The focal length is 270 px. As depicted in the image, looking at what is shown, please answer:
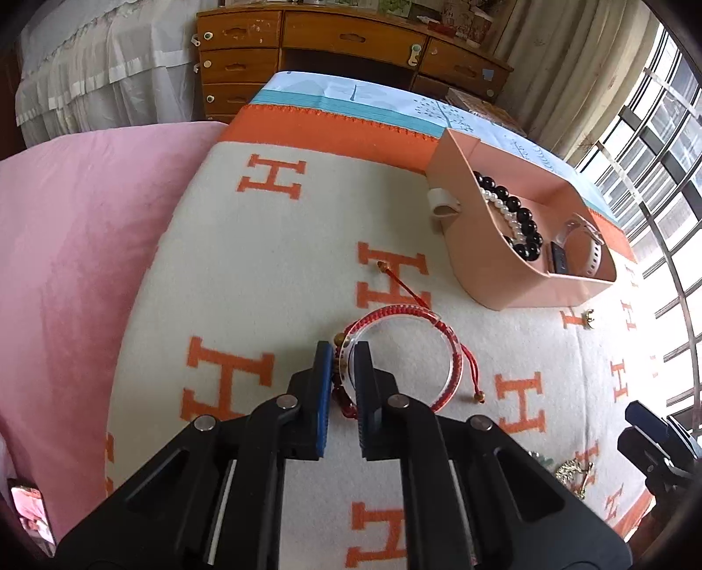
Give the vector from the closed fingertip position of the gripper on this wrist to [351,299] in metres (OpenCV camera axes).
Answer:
(0.004, -0.021, 0.020)

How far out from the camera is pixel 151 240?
0.284 m

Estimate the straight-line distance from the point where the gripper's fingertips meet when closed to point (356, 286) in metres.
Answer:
0.038

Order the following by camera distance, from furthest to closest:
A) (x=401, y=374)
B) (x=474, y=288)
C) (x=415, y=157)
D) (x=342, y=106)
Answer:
(x=342, y=106) > (x=415, y=157) > (x=474, y=288) > (x=401, y=374)

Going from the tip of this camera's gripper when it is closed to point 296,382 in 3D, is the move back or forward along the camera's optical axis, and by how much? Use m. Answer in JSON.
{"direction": "back", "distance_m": 0.043}

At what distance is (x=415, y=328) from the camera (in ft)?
0.468

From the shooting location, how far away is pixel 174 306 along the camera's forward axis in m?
0.129

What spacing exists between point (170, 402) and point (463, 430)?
131mm

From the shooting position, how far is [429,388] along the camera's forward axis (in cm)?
13.1

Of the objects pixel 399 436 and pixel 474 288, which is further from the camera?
pixel 474 288

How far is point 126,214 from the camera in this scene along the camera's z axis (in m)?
0.293

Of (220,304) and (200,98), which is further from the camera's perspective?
(200,98)

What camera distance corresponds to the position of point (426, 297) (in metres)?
0.158

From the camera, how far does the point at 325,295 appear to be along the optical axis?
0.149 meters

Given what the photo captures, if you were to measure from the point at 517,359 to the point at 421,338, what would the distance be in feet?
0.253

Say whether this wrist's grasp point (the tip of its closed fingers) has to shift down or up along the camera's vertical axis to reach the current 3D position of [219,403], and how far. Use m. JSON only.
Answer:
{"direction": "down", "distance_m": 0.028}

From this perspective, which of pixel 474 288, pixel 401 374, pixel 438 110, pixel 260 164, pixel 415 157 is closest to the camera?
pixel 401 374

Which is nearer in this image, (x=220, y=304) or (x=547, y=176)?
(x=220, y=304)

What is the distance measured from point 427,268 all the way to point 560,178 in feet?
0.677

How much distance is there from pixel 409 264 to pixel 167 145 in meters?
0.470

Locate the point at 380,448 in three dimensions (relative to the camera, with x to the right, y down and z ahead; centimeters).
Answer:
(1.0, 4.8, 6.2)

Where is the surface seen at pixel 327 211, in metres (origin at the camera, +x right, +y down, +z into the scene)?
(-0.012, -0.043, 0.178)

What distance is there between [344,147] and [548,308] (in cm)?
22.1

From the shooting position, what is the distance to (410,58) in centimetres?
70.1

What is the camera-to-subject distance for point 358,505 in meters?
0.096

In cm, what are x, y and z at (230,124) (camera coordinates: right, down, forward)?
(-11.1, -14.7, 21.6)

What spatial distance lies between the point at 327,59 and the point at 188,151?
729 mm
